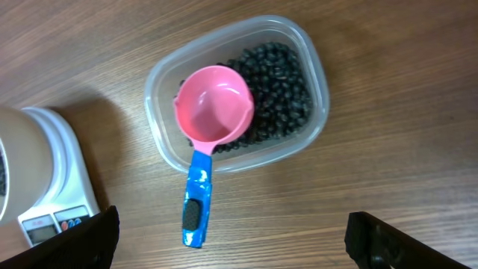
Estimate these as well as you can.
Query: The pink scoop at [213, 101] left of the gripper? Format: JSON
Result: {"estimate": true}
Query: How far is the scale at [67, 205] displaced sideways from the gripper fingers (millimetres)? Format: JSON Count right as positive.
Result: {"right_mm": -246}
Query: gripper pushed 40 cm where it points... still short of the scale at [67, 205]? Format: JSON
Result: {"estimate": false}
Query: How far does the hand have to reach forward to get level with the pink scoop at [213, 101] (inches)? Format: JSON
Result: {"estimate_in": 6.6}
